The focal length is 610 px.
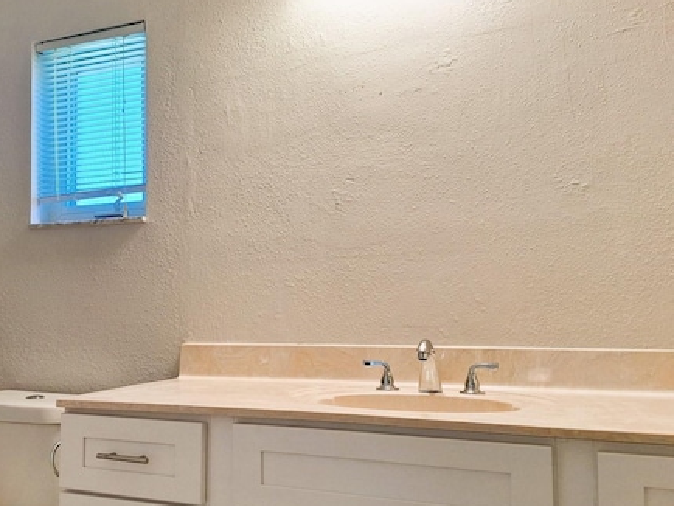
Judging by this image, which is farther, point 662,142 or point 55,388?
point 55,388

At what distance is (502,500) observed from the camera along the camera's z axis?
97 cm

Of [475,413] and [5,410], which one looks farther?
[5,410]

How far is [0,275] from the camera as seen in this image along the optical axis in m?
1.86

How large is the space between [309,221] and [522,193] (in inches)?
20.5

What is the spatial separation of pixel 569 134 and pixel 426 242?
40cm

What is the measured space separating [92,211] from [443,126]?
106 cm

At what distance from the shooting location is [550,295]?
1.45m

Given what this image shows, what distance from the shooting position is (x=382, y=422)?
1028 millimetres

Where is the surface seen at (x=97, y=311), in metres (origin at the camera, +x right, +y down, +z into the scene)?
(-0.71, 0.17, 1.76)

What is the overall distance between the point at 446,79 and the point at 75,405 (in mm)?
1141

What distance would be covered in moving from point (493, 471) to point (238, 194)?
1.00 meters

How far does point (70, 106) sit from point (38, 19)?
310mm

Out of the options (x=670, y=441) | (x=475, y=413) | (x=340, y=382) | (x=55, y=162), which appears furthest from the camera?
(x=55, y=162)

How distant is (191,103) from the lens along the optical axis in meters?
1.73

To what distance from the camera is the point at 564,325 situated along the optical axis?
1.44 metres

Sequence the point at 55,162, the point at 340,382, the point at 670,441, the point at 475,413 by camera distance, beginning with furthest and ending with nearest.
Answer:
the point at 55,162
the point at 340,382
the point at 475,413
the point at 670,441

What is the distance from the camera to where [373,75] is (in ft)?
5.26

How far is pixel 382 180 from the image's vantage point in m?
1.58

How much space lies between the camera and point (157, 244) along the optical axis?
1721 millimetres

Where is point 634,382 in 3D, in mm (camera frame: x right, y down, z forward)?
(628, 278, 1366)

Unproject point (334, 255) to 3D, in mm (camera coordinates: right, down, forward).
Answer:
(-8, 7, 1592)

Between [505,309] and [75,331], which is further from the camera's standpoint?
[75,331]
